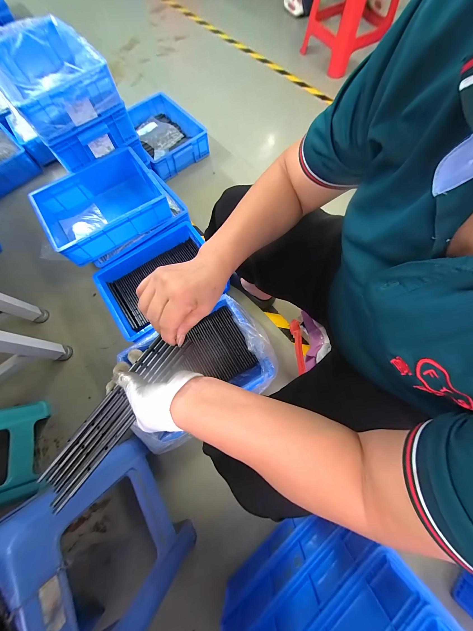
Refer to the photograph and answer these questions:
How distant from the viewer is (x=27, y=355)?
68.3 cm

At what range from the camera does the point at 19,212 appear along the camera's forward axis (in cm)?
113.7

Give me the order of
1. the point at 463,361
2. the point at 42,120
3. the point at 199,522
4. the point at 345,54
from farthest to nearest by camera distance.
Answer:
the point at 345,54 > the point at 42,120 > the point at 199,522 > the point at 463,361

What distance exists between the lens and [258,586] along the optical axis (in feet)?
1.609

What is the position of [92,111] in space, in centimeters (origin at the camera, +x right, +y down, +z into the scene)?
(-50.7, -71.9, 77.0)

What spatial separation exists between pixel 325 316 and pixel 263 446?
33.3cm

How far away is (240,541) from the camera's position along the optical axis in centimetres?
62.5

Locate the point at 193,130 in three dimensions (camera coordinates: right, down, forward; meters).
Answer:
(-0.223, -0.968, 1.144)

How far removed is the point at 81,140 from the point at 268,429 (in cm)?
113.1

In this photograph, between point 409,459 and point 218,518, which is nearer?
point 409,459

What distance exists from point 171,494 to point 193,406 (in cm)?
63.4

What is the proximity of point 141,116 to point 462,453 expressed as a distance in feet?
5.781

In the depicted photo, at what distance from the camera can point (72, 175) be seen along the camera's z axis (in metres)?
0.843

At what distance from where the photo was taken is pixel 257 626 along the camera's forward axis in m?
0.414

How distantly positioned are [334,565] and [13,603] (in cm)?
49.6

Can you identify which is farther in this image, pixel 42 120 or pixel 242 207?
pixel 42 120

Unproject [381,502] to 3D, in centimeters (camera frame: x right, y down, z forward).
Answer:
(12.6, 16.2, 19.0)

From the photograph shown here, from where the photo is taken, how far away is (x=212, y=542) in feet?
2.049

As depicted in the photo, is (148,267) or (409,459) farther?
(148,267)

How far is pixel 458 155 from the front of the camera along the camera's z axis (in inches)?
4.84

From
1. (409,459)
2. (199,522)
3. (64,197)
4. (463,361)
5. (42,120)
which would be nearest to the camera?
(463,361)

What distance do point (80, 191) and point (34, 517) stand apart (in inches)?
40.57

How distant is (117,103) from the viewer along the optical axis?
2.595ft
